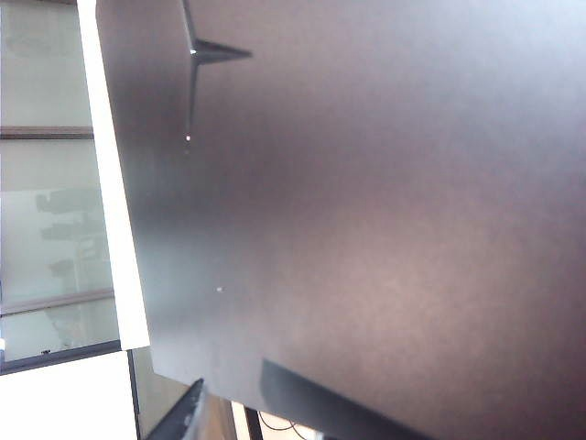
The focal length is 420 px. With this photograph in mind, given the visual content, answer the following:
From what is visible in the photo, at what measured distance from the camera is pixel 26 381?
1096 millimetres

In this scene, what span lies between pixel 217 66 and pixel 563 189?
92 millimetres

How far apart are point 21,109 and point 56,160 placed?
356 mm

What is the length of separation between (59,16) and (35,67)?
381mm

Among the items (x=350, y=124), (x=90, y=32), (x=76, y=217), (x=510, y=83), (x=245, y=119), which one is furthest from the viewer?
(x=76, y=217)

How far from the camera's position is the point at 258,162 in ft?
0.32

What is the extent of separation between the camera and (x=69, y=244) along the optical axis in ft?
7.89

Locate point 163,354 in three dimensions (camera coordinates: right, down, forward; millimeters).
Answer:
(-68, 68, 210)

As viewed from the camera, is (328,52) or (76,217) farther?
(76,217)

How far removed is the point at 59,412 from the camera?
3.629 feet

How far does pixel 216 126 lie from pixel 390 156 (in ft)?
0.23

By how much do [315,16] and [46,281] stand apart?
267.1 cm

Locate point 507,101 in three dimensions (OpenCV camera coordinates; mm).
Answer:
(22, -12, 44)

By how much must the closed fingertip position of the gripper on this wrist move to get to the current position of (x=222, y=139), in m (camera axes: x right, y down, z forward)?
(-0.012, -0.059, 0.020)

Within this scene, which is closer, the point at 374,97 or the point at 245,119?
the point at 374,97

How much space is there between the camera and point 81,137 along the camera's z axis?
8.339ft

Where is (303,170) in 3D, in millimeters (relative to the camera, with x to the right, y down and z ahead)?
(1, -9, 82)

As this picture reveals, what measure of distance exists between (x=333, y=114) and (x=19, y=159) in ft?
9.29

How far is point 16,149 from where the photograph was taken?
7.843 feet

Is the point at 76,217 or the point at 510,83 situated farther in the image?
the point at 76,217

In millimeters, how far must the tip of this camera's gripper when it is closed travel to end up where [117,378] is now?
1268

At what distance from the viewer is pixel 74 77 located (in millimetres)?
2599

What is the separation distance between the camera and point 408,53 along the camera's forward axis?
2.13 inches

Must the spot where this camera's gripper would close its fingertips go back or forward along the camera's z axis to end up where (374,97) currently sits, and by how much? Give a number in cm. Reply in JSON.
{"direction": "back", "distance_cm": 3.5}

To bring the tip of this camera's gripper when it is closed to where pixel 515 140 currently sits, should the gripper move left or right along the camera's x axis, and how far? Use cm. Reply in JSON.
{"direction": "right", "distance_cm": 3.2}

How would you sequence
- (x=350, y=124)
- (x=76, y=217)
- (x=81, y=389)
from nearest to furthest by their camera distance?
(x=350, y=124), (x=81, y=389), (x=76, y=217)

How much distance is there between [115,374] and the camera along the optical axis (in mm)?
1186
